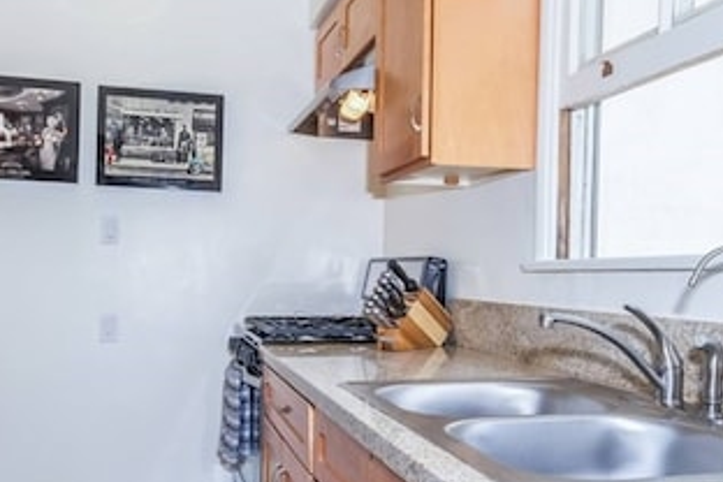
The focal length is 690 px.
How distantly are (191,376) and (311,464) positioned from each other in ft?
4.89

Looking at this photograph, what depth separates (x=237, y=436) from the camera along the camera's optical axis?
8.11 feet

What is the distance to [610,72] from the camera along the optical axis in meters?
1.68

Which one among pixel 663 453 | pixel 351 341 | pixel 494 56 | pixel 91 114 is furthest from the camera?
pixel 91 114

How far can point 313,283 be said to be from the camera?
9.78 feet

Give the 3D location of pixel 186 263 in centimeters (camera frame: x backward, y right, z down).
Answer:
(-283, -74, 10)

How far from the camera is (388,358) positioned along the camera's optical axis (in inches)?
76.1

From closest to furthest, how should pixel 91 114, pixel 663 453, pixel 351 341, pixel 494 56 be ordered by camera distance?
pixel 663 453 → pixel 494 56 → pixel 351 341 → pixel 91 114

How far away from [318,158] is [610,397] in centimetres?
190

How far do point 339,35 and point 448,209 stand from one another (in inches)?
31.9

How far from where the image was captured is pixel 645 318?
4.21ft

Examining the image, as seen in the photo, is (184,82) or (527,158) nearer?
(527,158)

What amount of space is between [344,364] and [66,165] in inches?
62.8

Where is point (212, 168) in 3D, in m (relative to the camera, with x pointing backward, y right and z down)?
(-2.85, -0.63, -0.30)

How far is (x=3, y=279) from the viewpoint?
2640mm

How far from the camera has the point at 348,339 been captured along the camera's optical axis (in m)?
2.31

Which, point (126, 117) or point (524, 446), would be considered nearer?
point (524, 446)

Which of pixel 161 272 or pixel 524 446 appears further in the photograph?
pixel 161 272

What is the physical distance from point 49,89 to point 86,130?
0.67 ft

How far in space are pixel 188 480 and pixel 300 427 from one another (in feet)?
4.81

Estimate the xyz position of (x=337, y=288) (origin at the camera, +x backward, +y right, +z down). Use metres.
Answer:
(-3.02, -0.11, 0.22)

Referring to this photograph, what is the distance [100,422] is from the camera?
2.72 meters

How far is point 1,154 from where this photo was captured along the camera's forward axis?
103 inches
